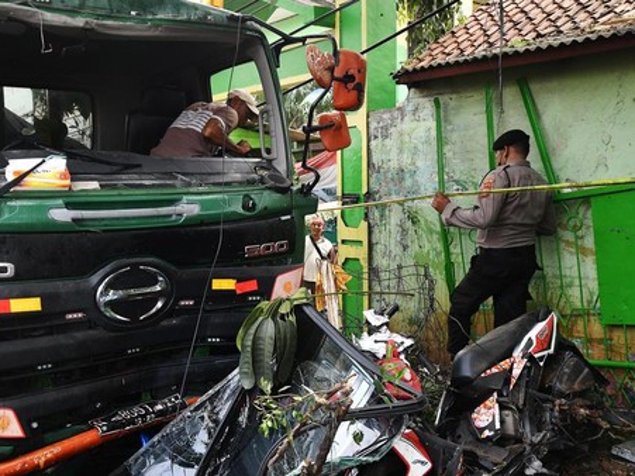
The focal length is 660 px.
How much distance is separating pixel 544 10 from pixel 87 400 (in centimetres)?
531

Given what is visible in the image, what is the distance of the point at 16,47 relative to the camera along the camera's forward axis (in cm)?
342

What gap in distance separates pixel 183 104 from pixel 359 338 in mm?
1953

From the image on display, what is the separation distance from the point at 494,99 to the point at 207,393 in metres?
4.02

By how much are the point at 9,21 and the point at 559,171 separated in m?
4.16

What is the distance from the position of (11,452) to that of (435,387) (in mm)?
2576

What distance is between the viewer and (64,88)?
13.0 ft

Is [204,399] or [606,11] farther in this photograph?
[606,11]

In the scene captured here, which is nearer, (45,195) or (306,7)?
(45,195)

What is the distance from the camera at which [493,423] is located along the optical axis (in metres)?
3.41

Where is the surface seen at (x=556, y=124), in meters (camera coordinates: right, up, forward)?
(1.91, 0.91, 5.40)

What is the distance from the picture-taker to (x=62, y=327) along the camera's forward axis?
8.82 feet

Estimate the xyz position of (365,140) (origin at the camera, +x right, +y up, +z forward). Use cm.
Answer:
(50, 103, 701)

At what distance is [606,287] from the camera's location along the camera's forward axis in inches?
198

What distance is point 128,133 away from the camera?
4.23 m

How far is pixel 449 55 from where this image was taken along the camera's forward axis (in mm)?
6043

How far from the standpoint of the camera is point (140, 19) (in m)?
3.24

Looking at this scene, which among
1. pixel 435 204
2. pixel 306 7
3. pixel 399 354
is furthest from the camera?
pixel 306 7

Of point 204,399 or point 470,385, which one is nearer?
point 204,399

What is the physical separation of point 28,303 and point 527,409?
7.96ft

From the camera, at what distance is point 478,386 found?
11.4 feet

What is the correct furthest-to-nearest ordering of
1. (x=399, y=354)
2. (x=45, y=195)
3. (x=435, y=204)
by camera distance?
(x=435, y=204) > (x=399, y=354) > (x=45, y=195)

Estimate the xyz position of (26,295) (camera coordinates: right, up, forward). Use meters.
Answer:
(-1.16, -0.23, 2.57)
